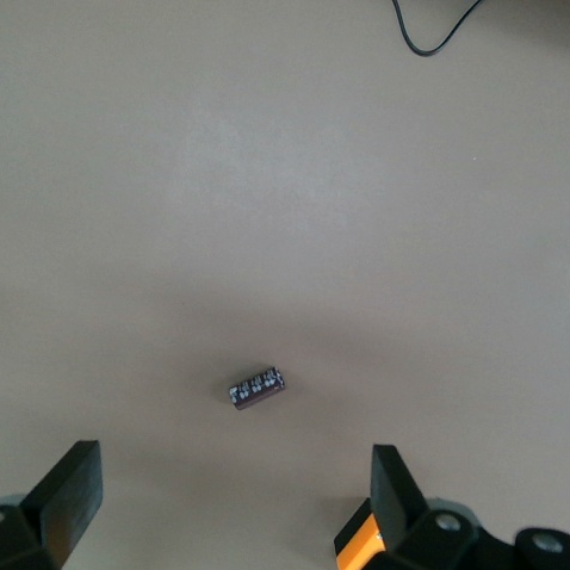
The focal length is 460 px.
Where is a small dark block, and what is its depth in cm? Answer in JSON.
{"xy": [253, 390], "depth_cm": 54.3}
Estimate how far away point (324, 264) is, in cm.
54.5
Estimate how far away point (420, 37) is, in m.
0.512
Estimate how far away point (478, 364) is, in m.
0.558
